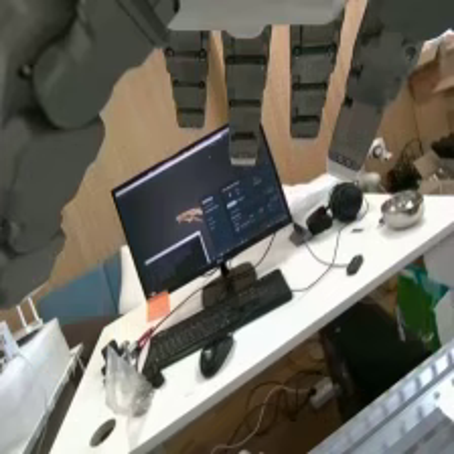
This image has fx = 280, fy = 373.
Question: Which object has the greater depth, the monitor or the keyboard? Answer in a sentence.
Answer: Given the monitor and the keyboard, the farther one from the lens is the monitor.

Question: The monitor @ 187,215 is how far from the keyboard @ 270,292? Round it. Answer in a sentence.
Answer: The estimated distance from the monitor @ 187,215 to the keyboard @ 270,292 is 0.34 m.

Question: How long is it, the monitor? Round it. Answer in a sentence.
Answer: The estimated length of the monitor is 0.52 m.

